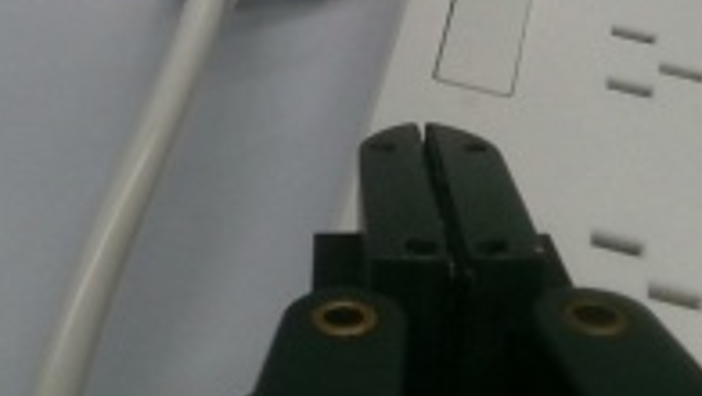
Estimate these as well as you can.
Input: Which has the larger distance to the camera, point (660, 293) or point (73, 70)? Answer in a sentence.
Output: Point (73, 70) lies farther out.
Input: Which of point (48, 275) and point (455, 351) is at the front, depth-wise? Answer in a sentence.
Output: Point (455, 351) sits closer.
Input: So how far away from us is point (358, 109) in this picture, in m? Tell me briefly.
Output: Roughly 0.163 meters from the viewpoint.
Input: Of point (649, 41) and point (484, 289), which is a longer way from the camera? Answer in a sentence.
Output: The more distant is point (649, 41).
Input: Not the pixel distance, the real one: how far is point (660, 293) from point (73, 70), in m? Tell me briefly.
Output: ~0.121 meters
